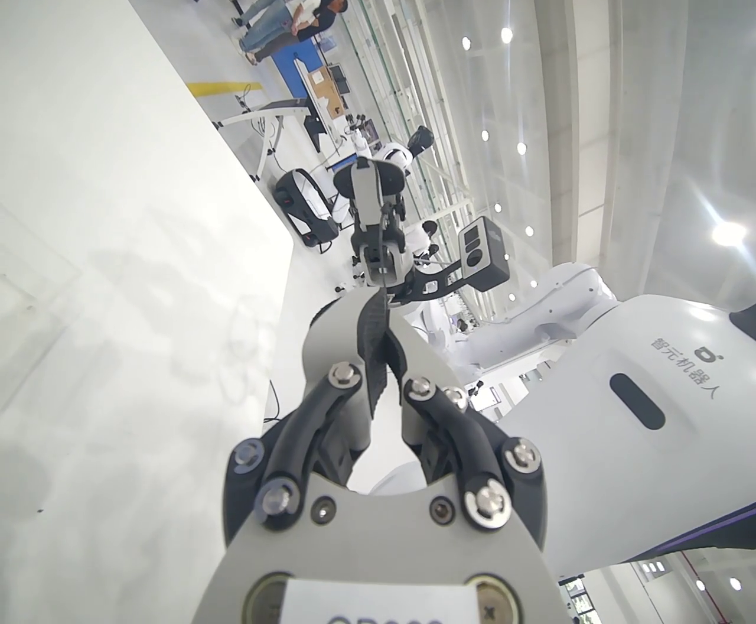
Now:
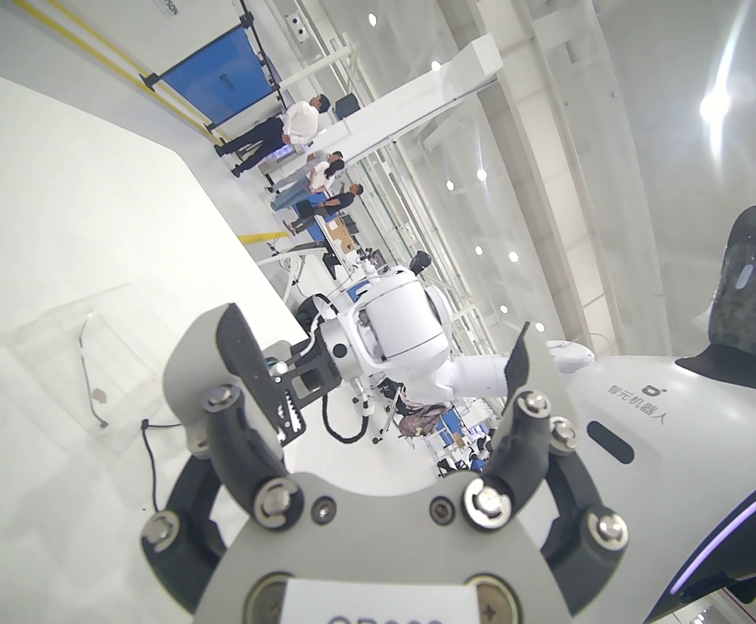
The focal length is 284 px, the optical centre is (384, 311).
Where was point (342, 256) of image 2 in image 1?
[328, 122]
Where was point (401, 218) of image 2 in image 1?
[402, 81]
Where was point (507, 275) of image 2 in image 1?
[510, 170]
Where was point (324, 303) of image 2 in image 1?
[306, 181]
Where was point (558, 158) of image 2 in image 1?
[600, 31]
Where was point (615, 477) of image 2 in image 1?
[634, 439]
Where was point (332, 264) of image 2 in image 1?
[316, 131]
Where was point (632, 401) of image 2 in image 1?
[680, 363]
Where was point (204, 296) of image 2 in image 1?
[117, 165]
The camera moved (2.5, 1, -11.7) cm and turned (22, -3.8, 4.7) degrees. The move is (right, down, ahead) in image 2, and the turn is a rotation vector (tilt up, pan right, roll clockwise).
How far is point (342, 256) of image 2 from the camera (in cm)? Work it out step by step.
Same point in image 1: (328, 122)
Lens distortion: small
Without the rotation = (328, 122) rotated by (-22, 3.8, -4.7) degrees = (345, 257)
Disparity in x = 345 - 342 = 3 px, too small to triangulate
Estimated depth ~ 226.9 cm
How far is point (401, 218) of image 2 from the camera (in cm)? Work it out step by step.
Same point in image 1: (402, 81)
Lens distortion: too large to triangulate
Estimated depth ~ 578.9 cm
